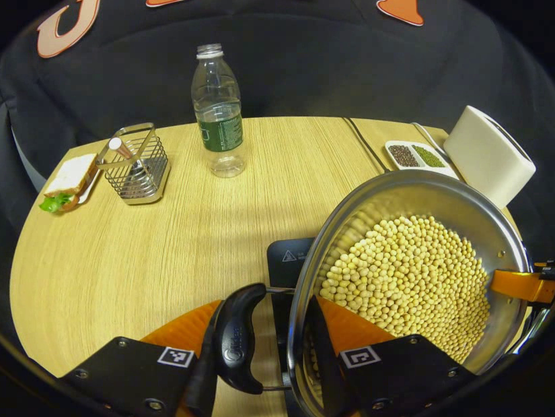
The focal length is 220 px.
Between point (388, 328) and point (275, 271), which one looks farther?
point (275, 271)

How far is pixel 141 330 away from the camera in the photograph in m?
0.162

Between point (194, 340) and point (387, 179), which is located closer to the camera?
point (194, 340)

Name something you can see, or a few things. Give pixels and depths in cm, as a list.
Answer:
- pot [412,279]: 16.4 cm

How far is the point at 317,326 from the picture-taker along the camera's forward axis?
95 millimetres

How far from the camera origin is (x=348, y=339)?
80mm

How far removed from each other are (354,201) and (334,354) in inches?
4.71

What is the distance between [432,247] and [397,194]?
3.20 inches

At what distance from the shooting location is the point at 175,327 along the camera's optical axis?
0.089m

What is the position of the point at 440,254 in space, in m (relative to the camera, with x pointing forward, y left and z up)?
(0.177, -0.177, -0.057)

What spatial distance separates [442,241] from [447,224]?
3.3cm

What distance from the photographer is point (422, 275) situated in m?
0.167

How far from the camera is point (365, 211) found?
18.0cm

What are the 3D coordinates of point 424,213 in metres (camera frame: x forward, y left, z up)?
(0.207, -0.170, -0.007)

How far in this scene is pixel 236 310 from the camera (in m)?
0.108

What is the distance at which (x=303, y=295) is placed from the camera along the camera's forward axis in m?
0.110

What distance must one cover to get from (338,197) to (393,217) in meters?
0.099

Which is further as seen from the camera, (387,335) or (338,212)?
(338,212)
